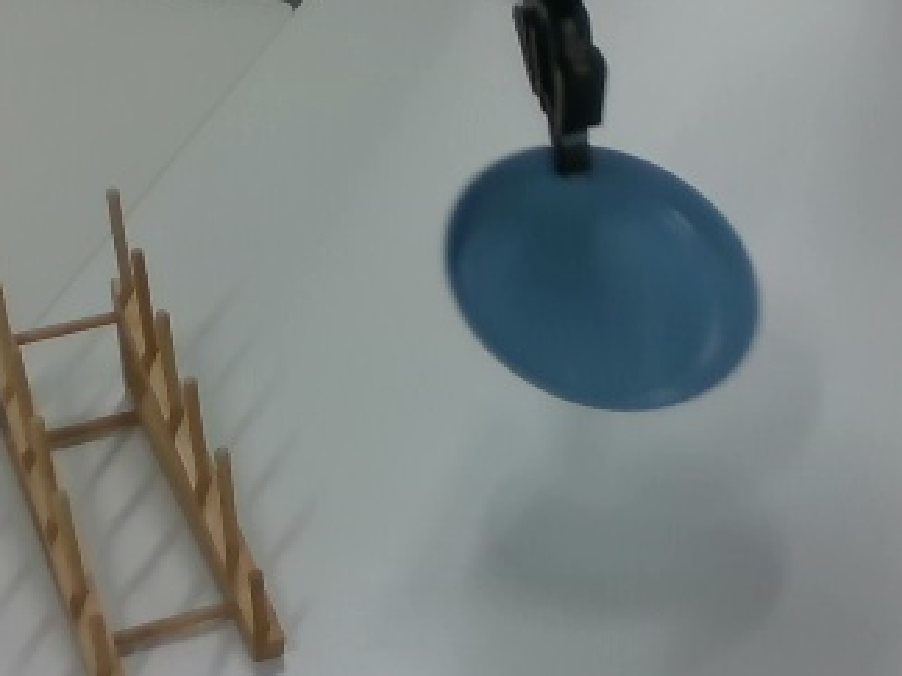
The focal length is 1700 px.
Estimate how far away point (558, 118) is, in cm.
103.3
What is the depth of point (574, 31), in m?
0.998
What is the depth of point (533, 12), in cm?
104.0
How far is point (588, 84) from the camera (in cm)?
99.8
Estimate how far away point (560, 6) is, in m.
0.992
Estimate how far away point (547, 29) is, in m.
1.011
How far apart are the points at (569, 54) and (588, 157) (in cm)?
9.6
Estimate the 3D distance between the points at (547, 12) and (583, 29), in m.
0.024
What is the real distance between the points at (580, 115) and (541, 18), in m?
0.063
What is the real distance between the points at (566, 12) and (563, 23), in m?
0.007
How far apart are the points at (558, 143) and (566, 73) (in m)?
0.085
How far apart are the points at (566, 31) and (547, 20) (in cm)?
1.5
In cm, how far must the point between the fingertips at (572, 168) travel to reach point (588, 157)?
1.7
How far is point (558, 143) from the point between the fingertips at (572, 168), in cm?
2.7
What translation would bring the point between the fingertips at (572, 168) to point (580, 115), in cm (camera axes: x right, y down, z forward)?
-0.5, -2.5, -5.5
